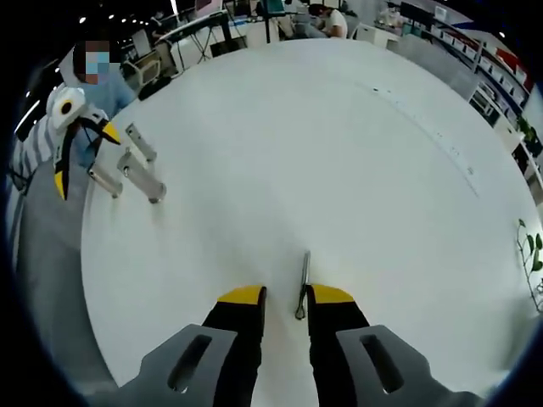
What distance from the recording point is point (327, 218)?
0.15m

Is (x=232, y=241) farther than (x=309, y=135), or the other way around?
(x=309, y=135)

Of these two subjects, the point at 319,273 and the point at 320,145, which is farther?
the point at 320,145

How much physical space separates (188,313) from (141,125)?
0.37 m

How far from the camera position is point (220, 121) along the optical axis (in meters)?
0.22

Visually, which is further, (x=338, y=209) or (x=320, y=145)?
(x=320, y=145)

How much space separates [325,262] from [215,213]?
10.5cm

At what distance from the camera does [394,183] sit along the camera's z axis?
0.526 ft

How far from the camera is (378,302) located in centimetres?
11.3

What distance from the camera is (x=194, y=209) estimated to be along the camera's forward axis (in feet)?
0.53

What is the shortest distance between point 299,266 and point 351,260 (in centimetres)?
4.2

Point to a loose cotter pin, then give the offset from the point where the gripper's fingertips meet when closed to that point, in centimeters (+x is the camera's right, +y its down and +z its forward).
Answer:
[302,284], offset (1.2, -0.4, -0.1)

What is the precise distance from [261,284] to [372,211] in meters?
0.12

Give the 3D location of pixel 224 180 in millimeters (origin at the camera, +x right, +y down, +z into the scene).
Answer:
(-57, -27, 174)

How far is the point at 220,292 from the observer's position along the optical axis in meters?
0.13

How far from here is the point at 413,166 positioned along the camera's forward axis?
0.17m

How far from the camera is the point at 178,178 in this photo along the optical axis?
0.18 m

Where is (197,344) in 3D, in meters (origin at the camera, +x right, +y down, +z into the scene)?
(-0.033, 0.054, 0.050)
